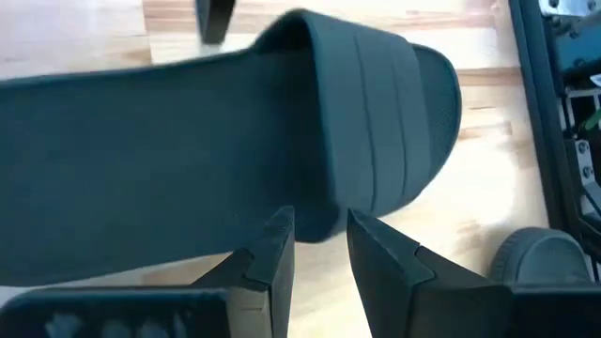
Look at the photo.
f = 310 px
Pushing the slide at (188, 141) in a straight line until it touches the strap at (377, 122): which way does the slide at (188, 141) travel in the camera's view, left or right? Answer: right
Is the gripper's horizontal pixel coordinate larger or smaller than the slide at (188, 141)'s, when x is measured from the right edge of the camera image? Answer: smaller
